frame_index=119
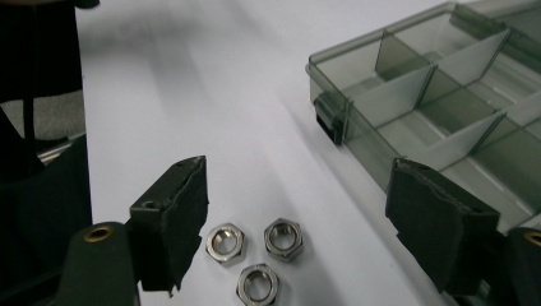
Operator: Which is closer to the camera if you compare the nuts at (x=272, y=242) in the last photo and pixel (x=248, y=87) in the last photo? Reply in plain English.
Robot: The nuts at (x=272, y=242) in the last photo sits closer.
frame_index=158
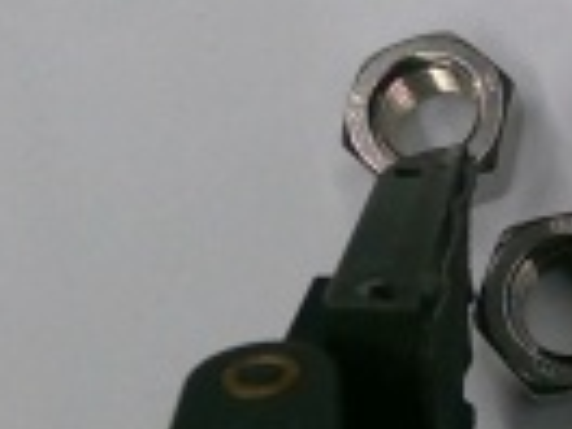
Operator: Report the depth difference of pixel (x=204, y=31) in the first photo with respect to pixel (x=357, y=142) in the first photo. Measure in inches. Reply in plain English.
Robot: 5.5 in.
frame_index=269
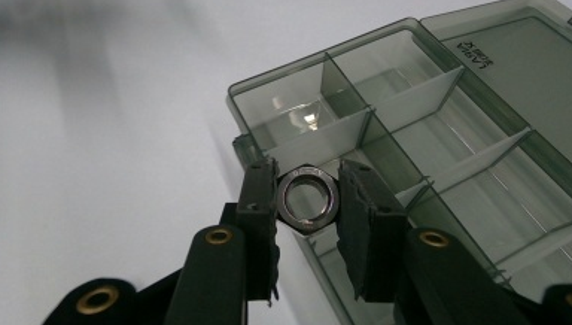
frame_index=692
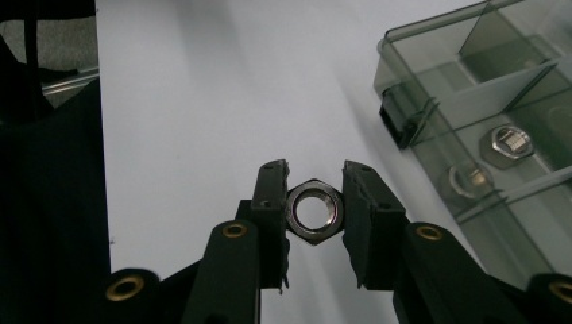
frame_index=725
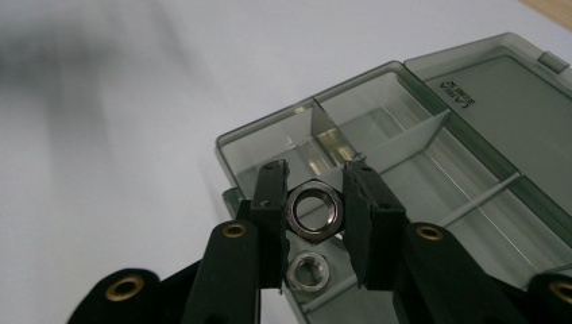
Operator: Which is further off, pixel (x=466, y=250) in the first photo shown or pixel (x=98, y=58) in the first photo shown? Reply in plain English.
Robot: Pixel (x=98, y=58) in the first photo shown, by depth.
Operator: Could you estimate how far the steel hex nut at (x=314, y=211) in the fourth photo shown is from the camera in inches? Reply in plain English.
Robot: The camera is 6.1 in from the steel hex nut at (x=314, y=211) in the fourth photo shown.
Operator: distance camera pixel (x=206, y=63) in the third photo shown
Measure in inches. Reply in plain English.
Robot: It's roughly 9.9 in from the lens.
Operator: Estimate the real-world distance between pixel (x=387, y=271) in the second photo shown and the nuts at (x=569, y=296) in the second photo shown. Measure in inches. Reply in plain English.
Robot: Around 1.9 in.
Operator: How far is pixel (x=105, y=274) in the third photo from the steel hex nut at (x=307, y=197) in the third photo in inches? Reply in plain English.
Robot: approx 4.8 in
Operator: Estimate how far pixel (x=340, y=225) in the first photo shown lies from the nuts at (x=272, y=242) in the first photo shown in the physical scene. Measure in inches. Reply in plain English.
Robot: About 1.6 in.
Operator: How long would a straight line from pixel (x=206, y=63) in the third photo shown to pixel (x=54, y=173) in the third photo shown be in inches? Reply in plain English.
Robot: Roughly 5.2 in in a straight line.
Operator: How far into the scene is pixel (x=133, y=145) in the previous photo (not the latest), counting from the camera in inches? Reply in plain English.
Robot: Close to 7.3 in.
